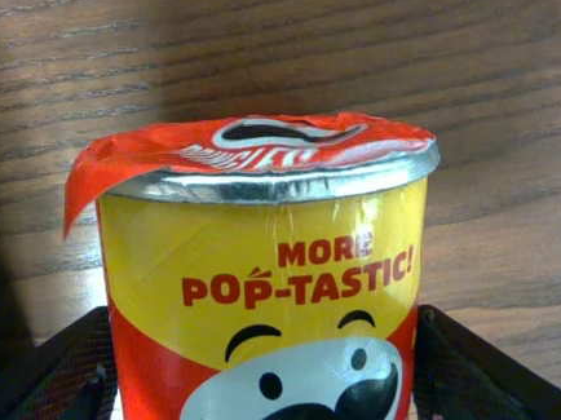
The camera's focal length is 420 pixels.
To line the gripper up with the container at pixel (260, 207) in its own frame, it must move 1.7 inches up.
The range from the camera to the container at pixel (260, 207) is 2.4 inches.
